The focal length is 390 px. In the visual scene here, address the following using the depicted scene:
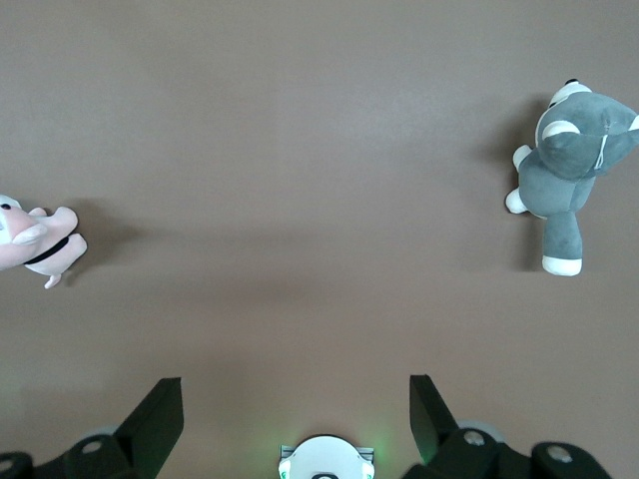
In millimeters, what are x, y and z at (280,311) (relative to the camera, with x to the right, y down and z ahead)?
(-76, 129, 705)

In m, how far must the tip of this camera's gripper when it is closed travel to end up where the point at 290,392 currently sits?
0.62

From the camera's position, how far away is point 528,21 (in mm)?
596

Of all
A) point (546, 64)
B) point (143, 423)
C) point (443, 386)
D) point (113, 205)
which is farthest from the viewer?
point (443, 386)

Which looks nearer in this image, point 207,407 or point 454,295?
point 454,295

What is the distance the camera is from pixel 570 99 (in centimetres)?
50.7

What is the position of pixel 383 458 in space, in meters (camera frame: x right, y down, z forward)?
(0.122, 0.430, 0.757)

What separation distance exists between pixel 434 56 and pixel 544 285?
43.5cm

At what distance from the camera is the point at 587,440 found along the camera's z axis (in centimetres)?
73.1

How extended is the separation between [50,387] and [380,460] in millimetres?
667

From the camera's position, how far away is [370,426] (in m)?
0.74

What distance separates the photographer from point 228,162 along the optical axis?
65.7 cm

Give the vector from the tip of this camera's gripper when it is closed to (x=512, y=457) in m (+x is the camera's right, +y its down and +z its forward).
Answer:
(0.062, -0.001, -0.060)

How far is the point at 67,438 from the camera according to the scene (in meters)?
0.78

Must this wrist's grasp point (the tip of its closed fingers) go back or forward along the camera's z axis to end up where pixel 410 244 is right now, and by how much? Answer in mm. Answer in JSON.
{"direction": "forward", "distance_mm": 508}

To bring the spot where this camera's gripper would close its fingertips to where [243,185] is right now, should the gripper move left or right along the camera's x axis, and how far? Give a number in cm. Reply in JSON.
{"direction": "left", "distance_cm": 12.4}

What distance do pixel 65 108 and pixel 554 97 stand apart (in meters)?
0.78

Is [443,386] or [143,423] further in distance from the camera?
[443,386]

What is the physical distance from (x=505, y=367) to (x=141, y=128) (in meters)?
0.78

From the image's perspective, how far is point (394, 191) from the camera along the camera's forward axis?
655mm

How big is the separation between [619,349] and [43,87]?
110.7 centimetres

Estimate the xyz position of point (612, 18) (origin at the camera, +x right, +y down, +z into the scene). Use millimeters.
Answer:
(447, -343, 591)

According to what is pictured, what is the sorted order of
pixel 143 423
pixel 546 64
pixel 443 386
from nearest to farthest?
pixel 143 423 → pixel 546 64 → pixel 443 386

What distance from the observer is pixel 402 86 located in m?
0.62

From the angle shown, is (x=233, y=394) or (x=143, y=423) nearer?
(x=143, y=423)

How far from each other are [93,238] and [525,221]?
0.76 metres

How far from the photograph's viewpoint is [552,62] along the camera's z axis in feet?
1.99
